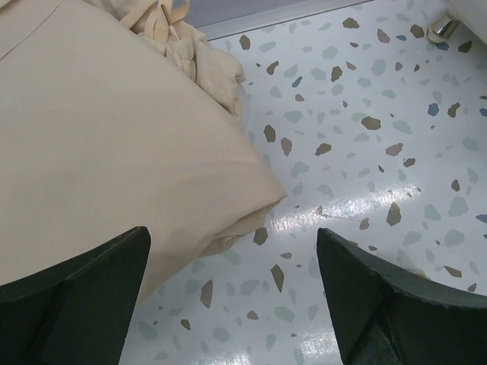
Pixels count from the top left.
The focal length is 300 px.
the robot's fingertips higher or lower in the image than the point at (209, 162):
lower
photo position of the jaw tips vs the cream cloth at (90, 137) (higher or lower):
lower
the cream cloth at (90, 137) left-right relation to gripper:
left
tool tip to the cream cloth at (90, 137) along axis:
2.7 in
